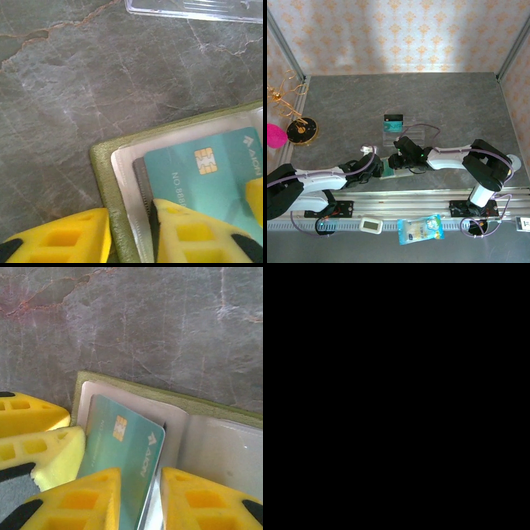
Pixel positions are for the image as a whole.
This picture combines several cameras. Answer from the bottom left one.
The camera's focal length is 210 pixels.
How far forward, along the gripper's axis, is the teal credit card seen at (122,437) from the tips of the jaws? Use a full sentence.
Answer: The fingertips would draw even with the teal credit card seen at (122,437) after a forward move of 1.6 centimeters.
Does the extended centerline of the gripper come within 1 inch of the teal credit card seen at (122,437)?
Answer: yes
